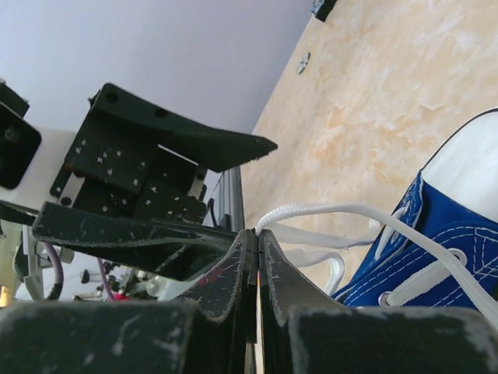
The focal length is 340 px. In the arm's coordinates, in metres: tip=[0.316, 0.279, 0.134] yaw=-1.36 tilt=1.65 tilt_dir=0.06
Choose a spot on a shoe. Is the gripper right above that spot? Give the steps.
Shoe: pixel (476, 248)
Where the gripper would land: (362, 275)
Gap right in the picture ≈ 0.048 m
Gap up in the picture ≈ -0.010 m (measured in the arm's xy plane; from this camera angle, the point appears above the landing spot)
Picture right, in the arm's axes = (cos(yaw), sin(yaw)) = (cos(-1.36), sin(-1.36)) = (0.209, -0.978)
Picture up, in the arm's axes = (-sin(yaw), cos(yaw)) = (0.978, 0.209)
Move = gap right × picture right + gap up × picture up = 0.048 × (0.209, -0.978) + (-0.010) × (0.978, 0.209) = (0.000, -0.049) m
Target = tip + move = (0.316, 0.279) + (0.000, -0.049) = (0.316, 0.230) m
Distance to move = √(0.000² + (-0.049)²) = 0.049 m
Lined up (within 0.02 m)? 0.049 ≥ 0.02, so no
